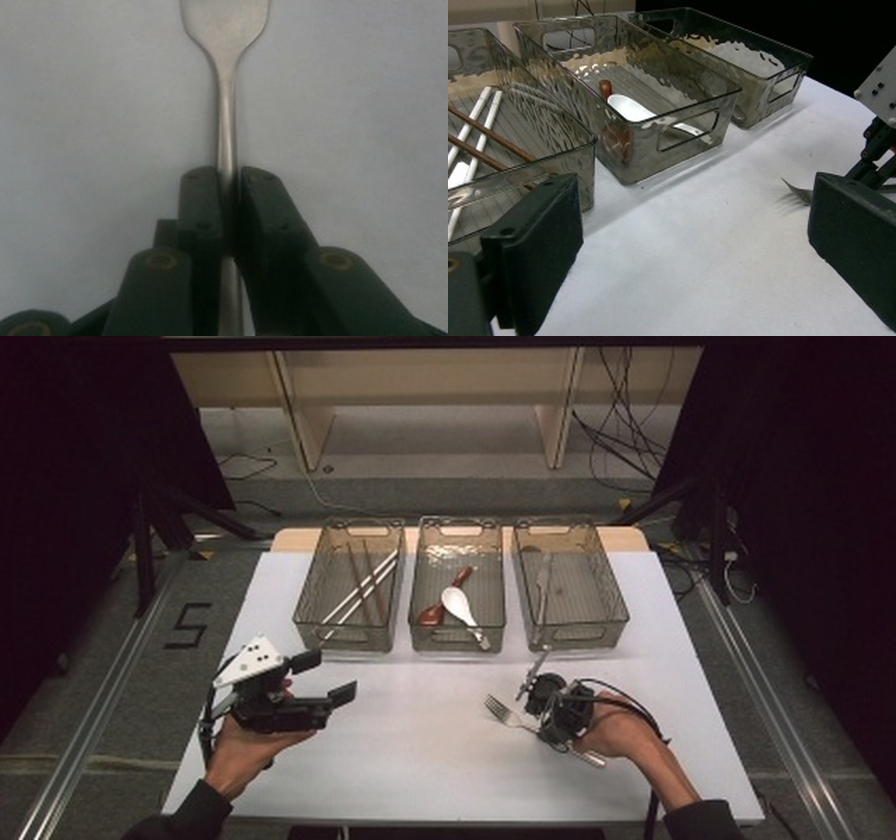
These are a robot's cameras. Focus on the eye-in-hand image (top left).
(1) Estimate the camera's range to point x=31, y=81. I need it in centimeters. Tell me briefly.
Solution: Relative to the camera, point x=31, y=81 sits at a depth of 10.1 cm.
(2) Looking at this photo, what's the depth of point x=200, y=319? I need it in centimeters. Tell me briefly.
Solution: The camera sees point x=200, y=319 at a depth of 7.0 cm.
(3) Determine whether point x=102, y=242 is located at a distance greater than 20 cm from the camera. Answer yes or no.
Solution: no
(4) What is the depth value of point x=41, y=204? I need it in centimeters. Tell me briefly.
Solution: From the viewpoint of this photo, point x=41, y=204 is 10.5 cm away.
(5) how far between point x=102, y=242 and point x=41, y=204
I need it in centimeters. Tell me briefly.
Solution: The distance from point x=102, y=242 to point x=41, y=204 is 2.0 cm.
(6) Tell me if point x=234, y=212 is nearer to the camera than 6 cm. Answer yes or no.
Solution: no
